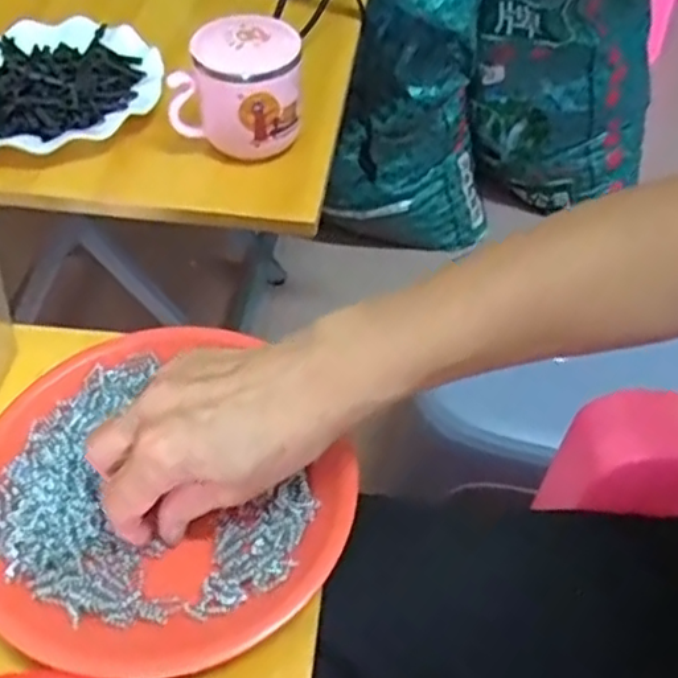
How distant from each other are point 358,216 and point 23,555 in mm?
826

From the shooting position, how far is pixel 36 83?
0.610 meters

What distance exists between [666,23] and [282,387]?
6.011 ft

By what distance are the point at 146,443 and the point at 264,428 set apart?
5.2 centimetres

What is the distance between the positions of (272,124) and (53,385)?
0.252 metres

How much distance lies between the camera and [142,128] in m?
0.610

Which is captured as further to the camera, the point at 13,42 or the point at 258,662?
the point at 13,42

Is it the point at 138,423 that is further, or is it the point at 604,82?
the point at 604,82

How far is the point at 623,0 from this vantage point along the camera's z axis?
3.439 feet

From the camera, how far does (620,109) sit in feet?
3.852

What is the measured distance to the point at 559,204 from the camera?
1.243m

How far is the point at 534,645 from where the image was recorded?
0.492m

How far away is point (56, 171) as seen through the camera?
0.591 meters

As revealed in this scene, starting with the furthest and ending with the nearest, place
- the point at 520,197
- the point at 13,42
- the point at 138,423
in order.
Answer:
the point at 520,197 → the point at 13,42 → the point at 138,423

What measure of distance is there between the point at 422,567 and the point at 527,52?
758 millimetres

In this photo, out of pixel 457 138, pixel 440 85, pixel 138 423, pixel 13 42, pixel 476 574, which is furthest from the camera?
pixel 457 138

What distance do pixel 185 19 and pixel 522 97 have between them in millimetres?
534

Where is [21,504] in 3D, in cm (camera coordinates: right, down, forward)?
(-16.0, 8.3, 39.7)

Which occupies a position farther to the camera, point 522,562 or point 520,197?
point 520,197

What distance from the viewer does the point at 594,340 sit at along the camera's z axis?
369 mm

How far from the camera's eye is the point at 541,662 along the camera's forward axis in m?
0.488

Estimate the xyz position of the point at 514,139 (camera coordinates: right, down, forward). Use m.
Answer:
(0.263, -0.299, 1.171)

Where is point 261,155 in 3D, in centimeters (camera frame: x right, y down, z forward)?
(-6.0, -14.0, 59.6)
